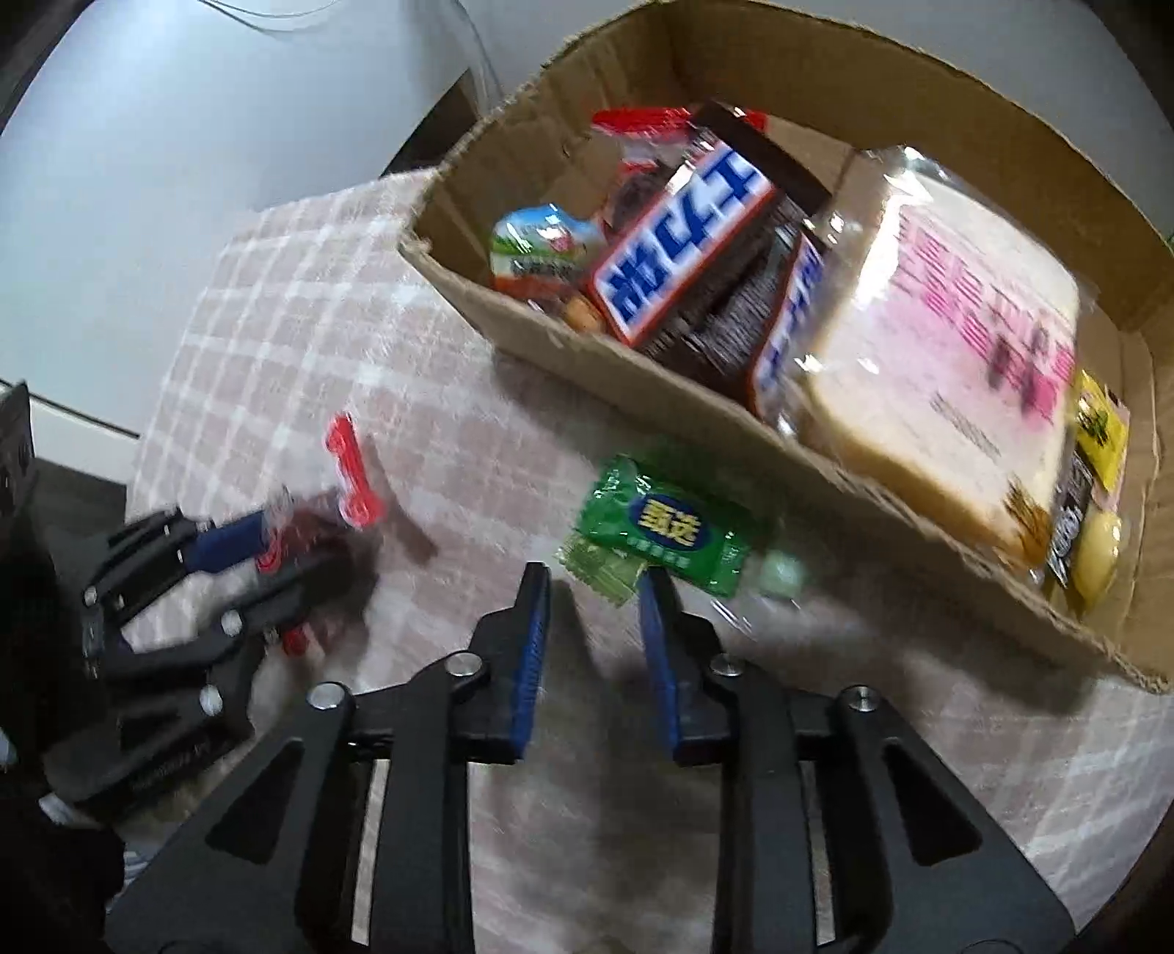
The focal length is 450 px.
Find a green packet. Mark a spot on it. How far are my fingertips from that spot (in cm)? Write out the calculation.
Where the fingertips would meet: pixel (592, 590), depth ≈ 12.9 cm
Green packet: pixel (687, 531), depth ≈ 11.7 cm
Forward = object depth - fingertip depth = 11.7 - 12.9 = -1.2 cm
Right of the fingertips ≈ 2.5 cm
Down from the fingertips ≈ -1.9 cm
Straight-line distance = √(forward² + right² + down²) = √((-1.2)² + 2.5² + (-1.9)²) = 3.4 cm
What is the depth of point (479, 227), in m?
0.109
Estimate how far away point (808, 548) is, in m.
0.112
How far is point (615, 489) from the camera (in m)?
0.124
